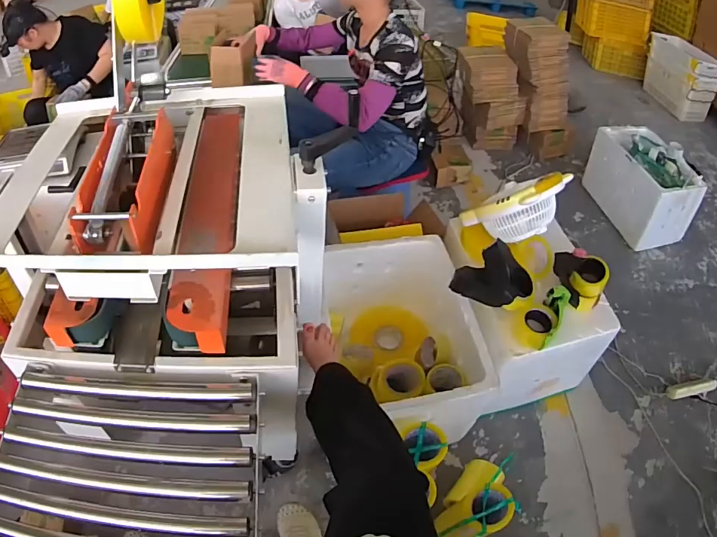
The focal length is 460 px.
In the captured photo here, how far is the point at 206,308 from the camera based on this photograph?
2.243ft

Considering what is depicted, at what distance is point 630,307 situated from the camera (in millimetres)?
1673

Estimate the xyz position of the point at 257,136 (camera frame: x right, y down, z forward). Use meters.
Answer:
(-0.183, -0.241, 0.806)

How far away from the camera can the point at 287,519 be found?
100.5cm

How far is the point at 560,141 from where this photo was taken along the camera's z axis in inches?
94.31

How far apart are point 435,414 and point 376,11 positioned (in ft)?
3.871

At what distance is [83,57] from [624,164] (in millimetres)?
2716

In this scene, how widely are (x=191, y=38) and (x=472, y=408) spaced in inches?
83.40

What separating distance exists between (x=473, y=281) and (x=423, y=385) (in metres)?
0.282

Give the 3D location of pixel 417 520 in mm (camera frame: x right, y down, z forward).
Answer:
(97, 344, 562)

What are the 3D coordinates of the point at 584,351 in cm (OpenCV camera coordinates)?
(62.3, 24.2, 113.8)

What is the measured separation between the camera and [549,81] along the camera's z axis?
201.6 cm

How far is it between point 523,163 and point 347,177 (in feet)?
4.233

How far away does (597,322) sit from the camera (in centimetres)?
112.3

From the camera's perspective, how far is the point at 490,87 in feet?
6.586

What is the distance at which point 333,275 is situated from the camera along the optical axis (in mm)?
1338

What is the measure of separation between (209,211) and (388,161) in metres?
0.884

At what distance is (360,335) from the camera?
4.416 ft
